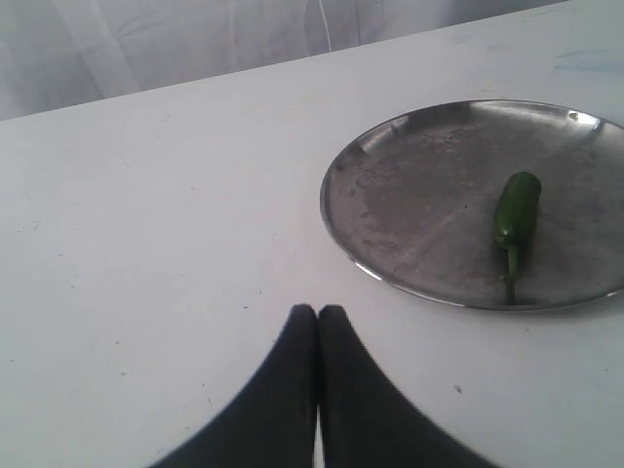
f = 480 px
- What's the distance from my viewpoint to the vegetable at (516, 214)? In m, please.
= 0.317
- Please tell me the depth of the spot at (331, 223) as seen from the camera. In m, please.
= 0.367
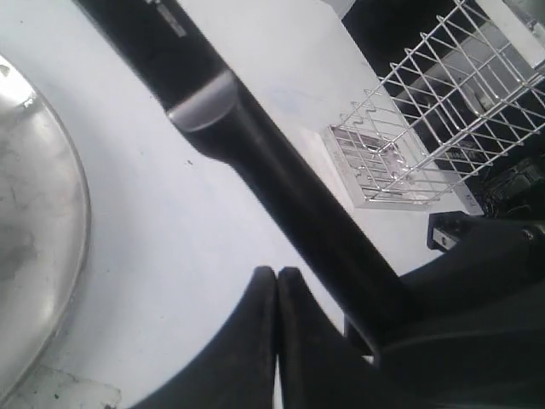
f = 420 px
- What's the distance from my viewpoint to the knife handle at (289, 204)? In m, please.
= 0.105
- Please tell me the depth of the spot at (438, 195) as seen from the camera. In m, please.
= 0.578
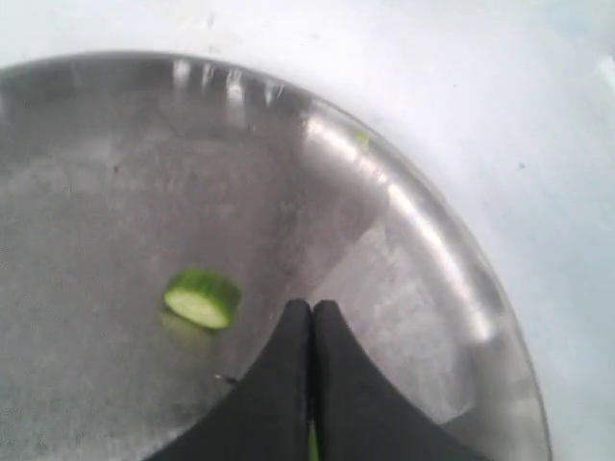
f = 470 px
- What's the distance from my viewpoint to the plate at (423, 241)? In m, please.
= 0.230
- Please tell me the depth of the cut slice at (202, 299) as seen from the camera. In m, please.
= 0.158
